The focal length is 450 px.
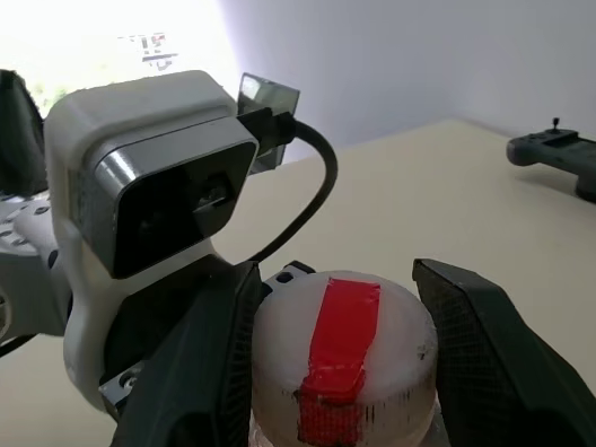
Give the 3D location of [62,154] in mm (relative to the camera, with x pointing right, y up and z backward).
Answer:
(-54, 16, -102)

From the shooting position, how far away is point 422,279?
0.096 m

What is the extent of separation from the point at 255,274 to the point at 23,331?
0.162 m

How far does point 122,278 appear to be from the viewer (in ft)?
0.408

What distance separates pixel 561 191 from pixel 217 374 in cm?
61.6

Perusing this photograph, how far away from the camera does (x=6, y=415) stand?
0.346m

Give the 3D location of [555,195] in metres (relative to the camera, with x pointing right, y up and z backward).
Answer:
(0.322, 0.034, -0.560)

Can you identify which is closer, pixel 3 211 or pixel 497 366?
pixel 497 366

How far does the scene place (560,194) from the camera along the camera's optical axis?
56.2cm

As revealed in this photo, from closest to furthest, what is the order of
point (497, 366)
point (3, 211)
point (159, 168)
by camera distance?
1. point (497, 366)
2. point (159, 168)
3. point (3, 211)

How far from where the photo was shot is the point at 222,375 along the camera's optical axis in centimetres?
6.0

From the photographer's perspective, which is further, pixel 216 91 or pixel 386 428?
pixel 216 91

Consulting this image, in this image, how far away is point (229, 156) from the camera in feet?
0.376

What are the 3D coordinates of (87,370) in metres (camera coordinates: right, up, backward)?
(-0.067, -0.047, -0.140)

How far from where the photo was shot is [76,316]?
13.8cm

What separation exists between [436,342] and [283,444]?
3.3 centimetres

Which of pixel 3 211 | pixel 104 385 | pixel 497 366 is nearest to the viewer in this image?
pixel 497 366

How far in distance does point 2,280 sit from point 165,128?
0.129 metres

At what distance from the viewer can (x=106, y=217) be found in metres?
0.105

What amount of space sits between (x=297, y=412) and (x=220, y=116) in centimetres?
7.6

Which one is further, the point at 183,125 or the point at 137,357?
the point at 137,357

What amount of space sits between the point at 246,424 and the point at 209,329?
1.8 centimetres

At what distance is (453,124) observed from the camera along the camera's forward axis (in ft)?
2.745
